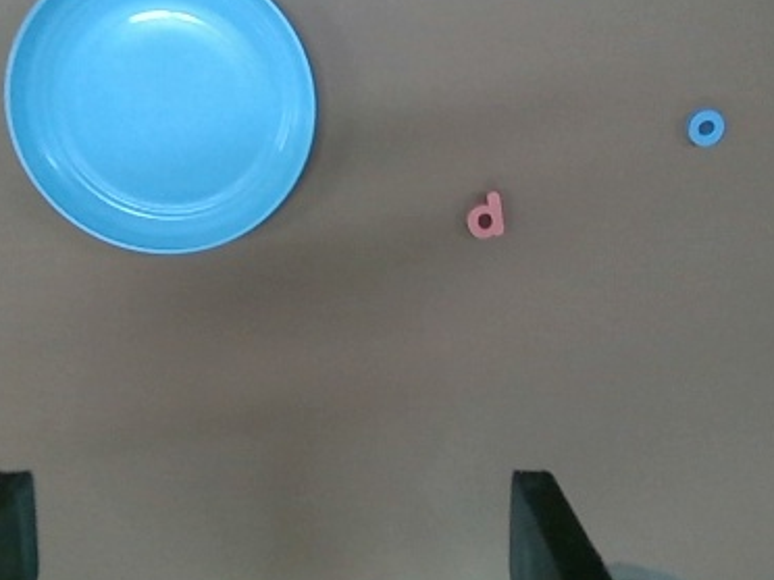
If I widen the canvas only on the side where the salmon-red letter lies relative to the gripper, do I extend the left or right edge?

Right.

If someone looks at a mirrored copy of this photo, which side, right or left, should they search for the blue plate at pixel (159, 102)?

Right.

